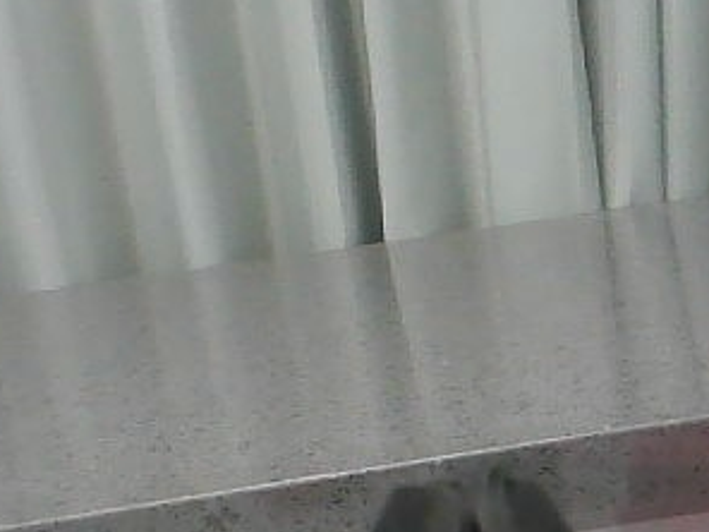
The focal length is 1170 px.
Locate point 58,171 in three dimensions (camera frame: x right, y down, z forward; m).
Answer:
(-0.276, -0.089, 1.142)

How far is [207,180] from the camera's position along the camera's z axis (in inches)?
44.49

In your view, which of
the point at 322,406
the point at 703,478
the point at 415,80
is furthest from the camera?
the point at 415,80

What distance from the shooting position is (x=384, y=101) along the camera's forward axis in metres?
1.109

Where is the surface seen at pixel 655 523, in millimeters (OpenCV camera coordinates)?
(142, 122, 543)

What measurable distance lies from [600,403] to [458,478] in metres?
0.092

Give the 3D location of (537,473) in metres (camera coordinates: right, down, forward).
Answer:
(0.086, 0.097, 0.543)

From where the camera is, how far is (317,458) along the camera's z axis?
57.1 centimetres

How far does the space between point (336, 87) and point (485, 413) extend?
0.585 m

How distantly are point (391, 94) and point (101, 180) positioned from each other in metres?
0.294

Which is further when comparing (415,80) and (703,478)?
(415,80)

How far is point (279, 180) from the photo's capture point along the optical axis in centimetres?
115.3

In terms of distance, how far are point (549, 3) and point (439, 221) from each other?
23.1 cm

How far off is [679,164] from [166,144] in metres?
0.489

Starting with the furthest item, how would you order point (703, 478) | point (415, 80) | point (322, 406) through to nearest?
point (415, 80) → point (322, 406) → point (703, 478)

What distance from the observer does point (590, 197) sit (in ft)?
3.695

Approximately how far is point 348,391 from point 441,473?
0.139 metres

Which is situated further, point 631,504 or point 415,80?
point 415,80

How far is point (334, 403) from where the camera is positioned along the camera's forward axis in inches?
25.74

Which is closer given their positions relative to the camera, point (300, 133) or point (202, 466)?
point (202, 466)

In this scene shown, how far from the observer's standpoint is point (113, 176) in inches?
46.17

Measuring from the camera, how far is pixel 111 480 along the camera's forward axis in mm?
595

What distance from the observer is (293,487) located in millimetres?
548
